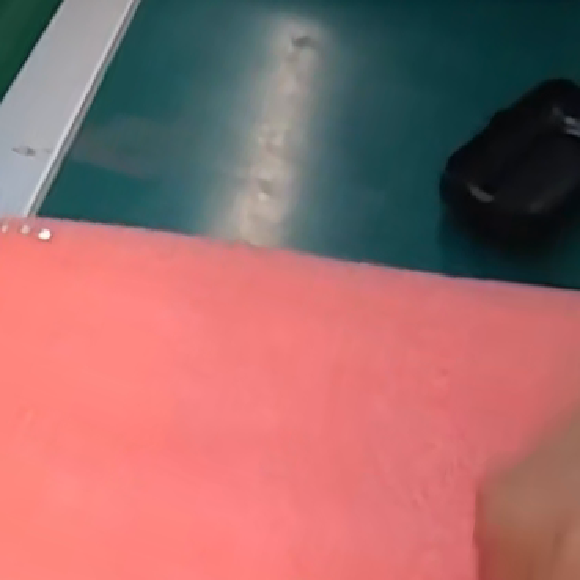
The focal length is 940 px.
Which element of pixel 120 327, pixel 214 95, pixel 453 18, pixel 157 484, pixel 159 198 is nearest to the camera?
pixel 157 484

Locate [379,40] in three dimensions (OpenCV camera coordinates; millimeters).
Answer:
(50, -139, 514)

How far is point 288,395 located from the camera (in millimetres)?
336

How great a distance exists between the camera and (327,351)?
34.9cm

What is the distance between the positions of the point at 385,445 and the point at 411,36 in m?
0.281

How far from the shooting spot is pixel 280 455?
31.8cm

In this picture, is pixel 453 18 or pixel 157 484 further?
pixel 453 18

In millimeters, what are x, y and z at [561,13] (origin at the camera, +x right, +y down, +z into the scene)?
(167, -170, 566)

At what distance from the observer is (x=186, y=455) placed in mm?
316

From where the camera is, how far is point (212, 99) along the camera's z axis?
477 millimetres

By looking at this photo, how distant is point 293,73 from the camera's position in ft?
1.653

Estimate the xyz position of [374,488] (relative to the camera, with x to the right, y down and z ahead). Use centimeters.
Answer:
(2.8, 6.4, 31.3)

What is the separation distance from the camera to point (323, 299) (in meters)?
0.367

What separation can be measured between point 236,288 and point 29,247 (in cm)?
8.5

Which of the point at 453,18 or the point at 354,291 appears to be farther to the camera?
the point at 453,18

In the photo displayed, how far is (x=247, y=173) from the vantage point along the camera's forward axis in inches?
17.32

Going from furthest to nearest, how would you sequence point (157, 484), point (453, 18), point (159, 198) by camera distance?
point (453, 18)
point (159, 198)
point (157, 484)

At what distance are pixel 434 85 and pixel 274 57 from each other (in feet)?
0.291

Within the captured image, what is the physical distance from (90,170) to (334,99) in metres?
0.131

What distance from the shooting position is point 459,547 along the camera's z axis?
302 millimetres

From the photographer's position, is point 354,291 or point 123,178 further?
point 123,178

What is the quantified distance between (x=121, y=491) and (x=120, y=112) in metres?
0.216

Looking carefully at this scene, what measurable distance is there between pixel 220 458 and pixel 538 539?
13.8 cm
